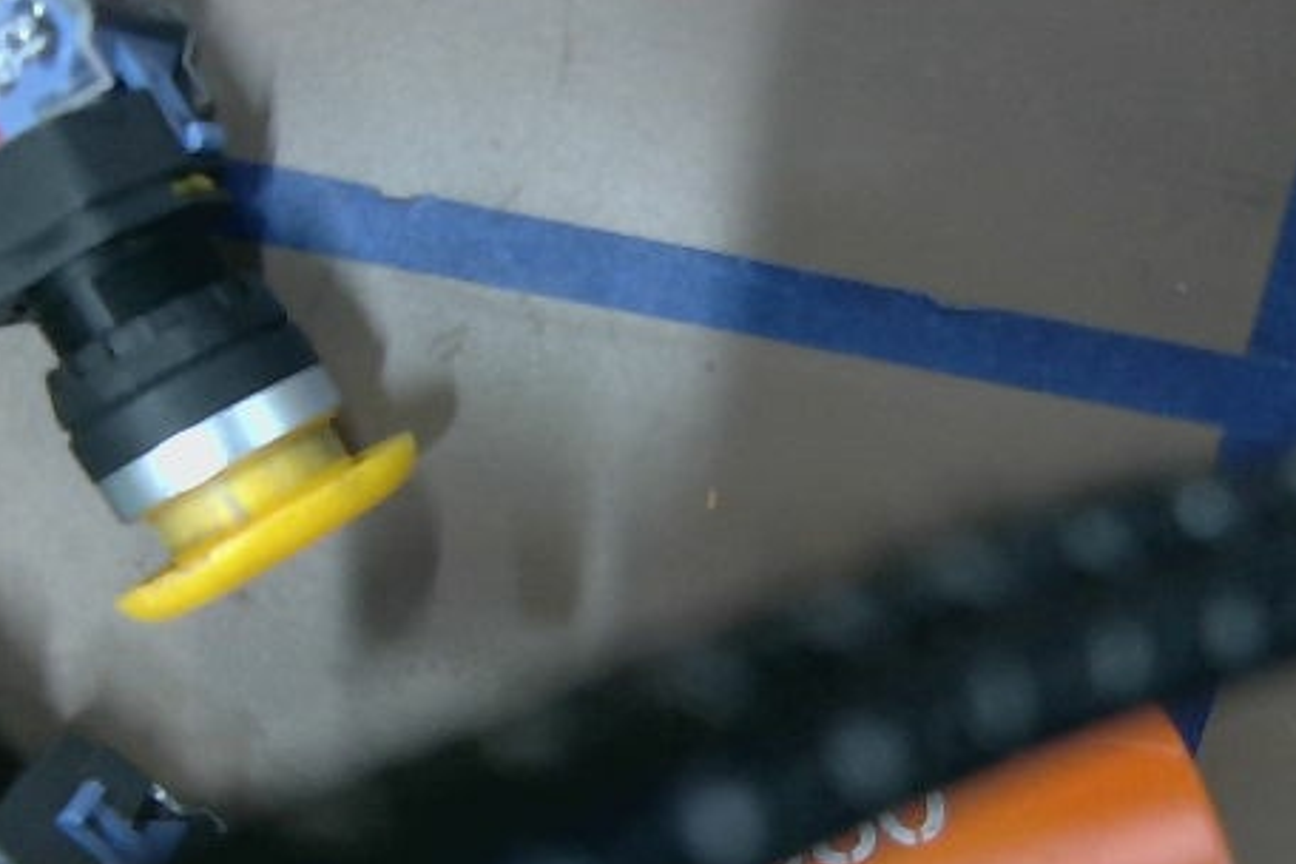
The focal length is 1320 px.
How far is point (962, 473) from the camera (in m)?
0.180
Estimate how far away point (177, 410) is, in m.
0.143
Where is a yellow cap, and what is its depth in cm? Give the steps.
Location: (297, 490)
Endpoints: (233, 464), (285, 559)
Size in the image = √((285 - 233)² + (559 - 464)²) = 108 px
Actual size ≈ 1.2 cm
Depth = focal length · actual size / size in the image = 1320 · 1.2 / 108 = 14.7 cm
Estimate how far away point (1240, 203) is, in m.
0.171
